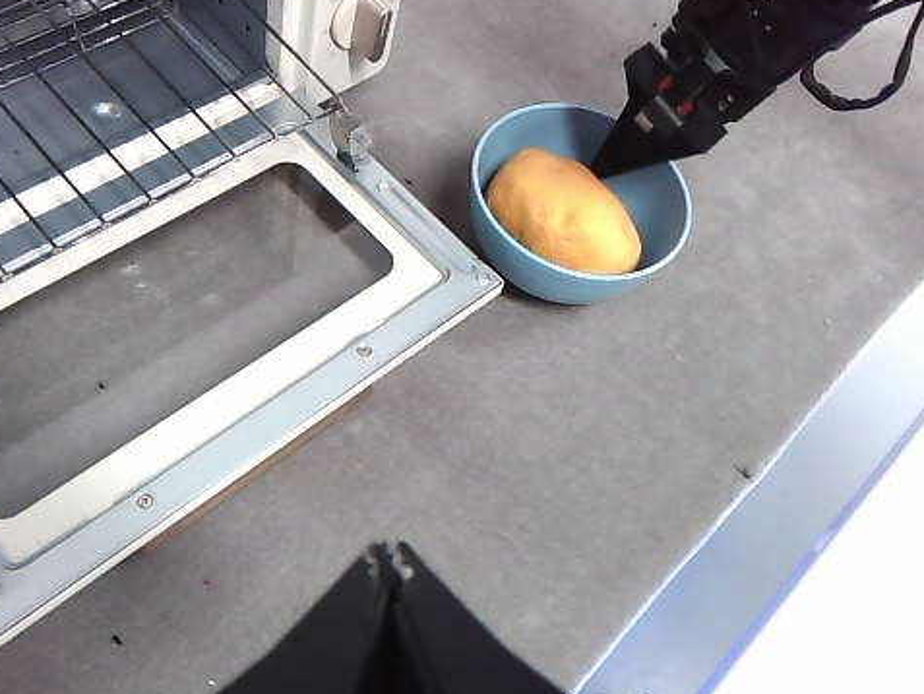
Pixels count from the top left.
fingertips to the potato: 37 cm
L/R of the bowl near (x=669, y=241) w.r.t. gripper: right
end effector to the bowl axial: 36 cm
